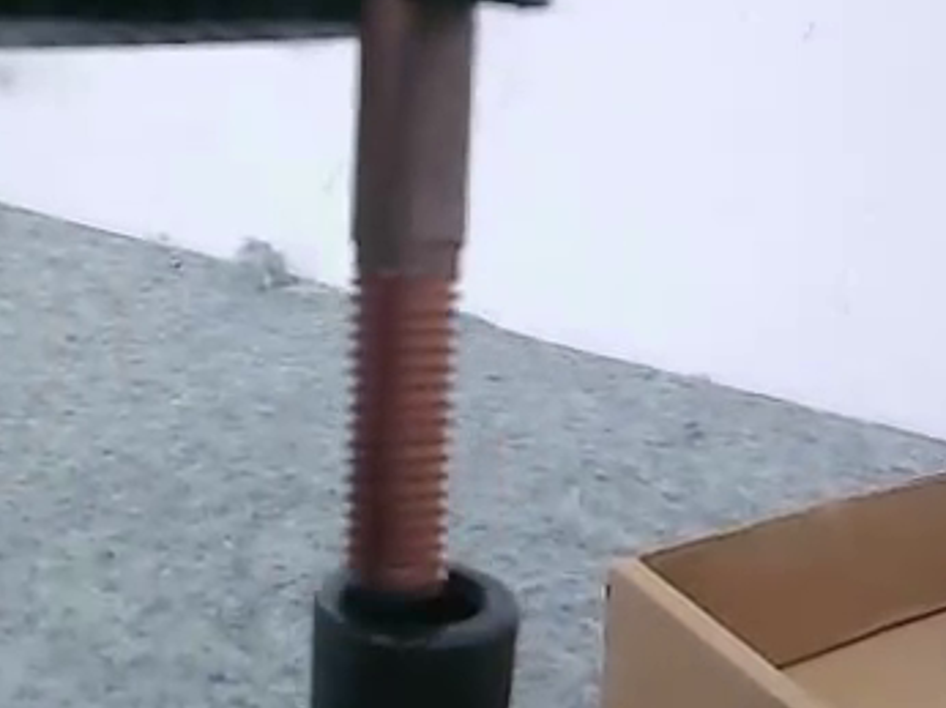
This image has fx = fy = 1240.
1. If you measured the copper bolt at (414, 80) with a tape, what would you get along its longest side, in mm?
~51 mm.
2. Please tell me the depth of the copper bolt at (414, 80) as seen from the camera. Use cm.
~10.7 cm.
